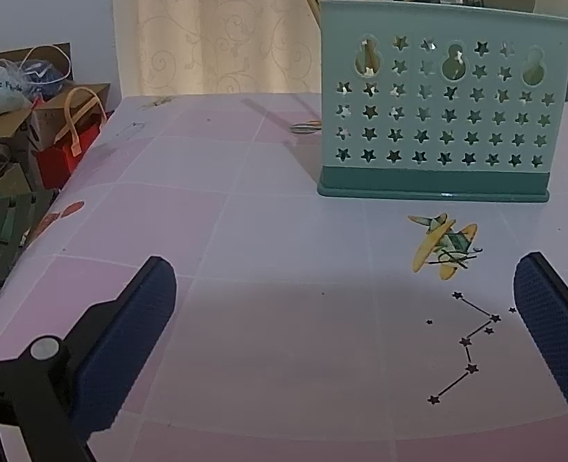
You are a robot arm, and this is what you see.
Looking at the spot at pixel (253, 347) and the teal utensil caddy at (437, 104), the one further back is the teal utensil caddy at (437, 104).
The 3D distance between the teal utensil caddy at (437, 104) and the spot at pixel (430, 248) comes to 98mm.
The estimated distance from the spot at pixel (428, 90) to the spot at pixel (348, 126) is 62mm.
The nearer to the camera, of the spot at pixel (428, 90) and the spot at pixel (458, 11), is the spot at pixel (458, 11).
